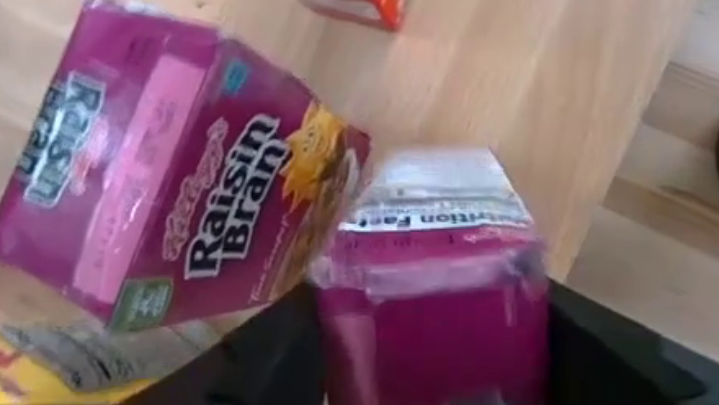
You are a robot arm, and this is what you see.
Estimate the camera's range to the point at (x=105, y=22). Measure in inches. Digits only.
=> 5.0
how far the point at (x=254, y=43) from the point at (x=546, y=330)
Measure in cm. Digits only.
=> 20.9
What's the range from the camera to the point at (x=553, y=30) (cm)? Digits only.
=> 21.5
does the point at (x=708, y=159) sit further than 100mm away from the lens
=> yep
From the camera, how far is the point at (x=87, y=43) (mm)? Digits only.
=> 125
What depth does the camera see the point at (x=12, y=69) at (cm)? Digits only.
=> 35.1
